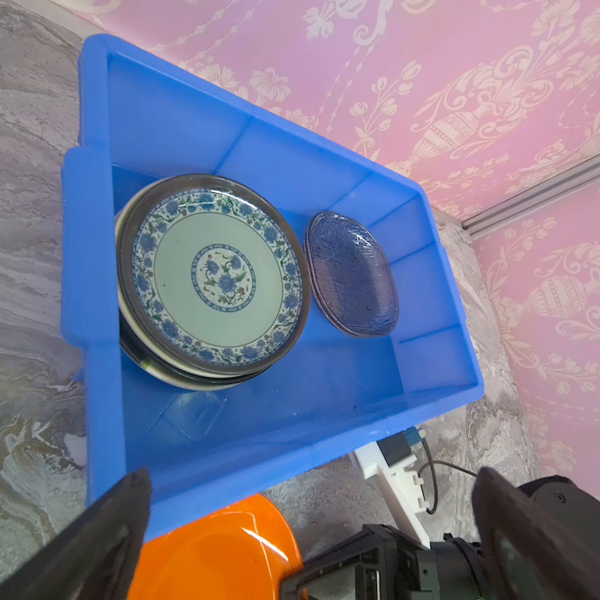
To place the blue plastic bin seen at x=316, y=380 at the cream flowered plate seen at x=213, y=269, the robot would have to move it horizontally to the left in the image.
Looking at the orange plate seen at x=230, y=555, you'd find the gripper off to the right in this shot.
Sliding the blue plastic bin seen at x=316, y=380 over to the orange plate seen at x=230, y=555 would move it in the image in this vertical direction: down.
